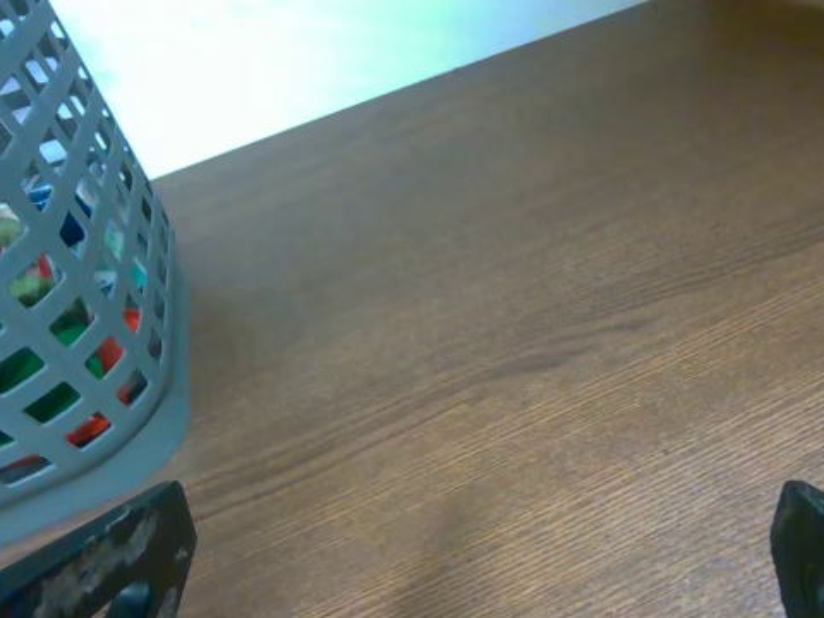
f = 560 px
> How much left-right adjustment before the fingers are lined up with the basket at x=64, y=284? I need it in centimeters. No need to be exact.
17 cm to the left.
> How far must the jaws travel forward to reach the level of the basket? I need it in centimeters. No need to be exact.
About 13 cm.
